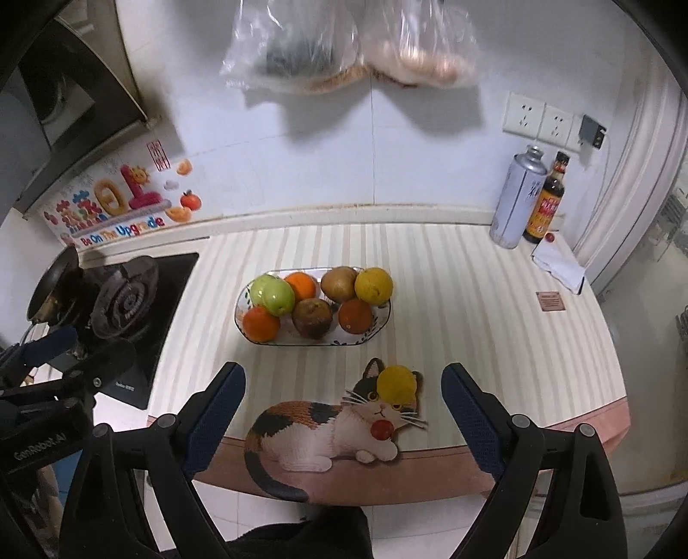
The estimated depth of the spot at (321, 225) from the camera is 23.7 inches.
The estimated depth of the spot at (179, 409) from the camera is 14.7 inches.
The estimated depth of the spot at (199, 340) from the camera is 17.8 inches.
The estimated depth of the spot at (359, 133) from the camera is 16.8 inches.
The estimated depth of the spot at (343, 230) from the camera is 23.1 inches.
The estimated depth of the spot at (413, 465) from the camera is 12.1 inches.
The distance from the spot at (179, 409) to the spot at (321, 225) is 19.3 inches.
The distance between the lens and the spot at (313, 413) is 14.4 inches.
